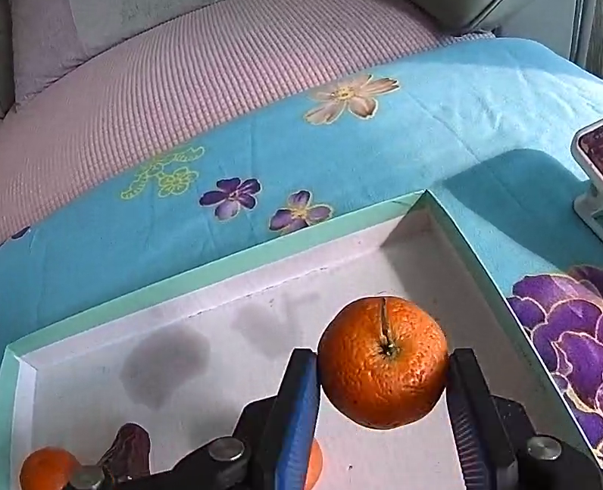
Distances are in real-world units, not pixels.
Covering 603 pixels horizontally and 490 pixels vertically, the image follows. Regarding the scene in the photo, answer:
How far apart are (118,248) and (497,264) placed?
0.266 meters

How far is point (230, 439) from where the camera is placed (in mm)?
82

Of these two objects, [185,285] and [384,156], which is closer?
[185,285]

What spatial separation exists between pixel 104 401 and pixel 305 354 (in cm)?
18.8

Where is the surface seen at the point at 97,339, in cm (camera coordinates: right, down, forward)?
(-13.1, 5.9, 27.1)

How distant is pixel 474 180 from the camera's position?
278mm

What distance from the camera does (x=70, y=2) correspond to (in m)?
0.630

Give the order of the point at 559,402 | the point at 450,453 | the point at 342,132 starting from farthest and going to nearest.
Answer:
the point at 342,132
the point at 450,453
the point at 559,402

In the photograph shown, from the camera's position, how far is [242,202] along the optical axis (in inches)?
12.91

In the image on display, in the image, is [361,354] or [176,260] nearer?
[361,354]

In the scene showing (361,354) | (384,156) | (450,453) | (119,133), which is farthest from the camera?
(119,133)

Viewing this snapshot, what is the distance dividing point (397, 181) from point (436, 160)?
3.2 centimetres

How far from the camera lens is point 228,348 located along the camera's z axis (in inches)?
9.75

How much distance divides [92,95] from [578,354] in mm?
603

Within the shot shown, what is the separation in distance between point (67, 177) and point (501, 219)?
0.432 m

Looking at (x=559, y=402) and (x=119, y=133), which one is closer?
(x=559, y=402)

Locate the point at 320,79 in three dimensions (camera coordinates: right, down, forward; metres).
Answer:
(0.016, -0.171, 0.459)

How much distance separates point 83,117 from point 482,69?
1.487ft

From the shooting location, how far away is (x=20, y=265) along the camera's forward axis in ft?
1.198

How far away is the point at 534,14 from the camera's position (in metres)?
0.456

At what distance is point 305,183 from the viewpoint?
1.055ft

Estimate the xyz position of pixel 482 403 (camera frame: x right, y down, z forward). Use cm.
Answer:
(3.7, 3.3, 8.7)

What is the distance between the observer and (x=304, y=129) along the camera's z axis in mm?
367
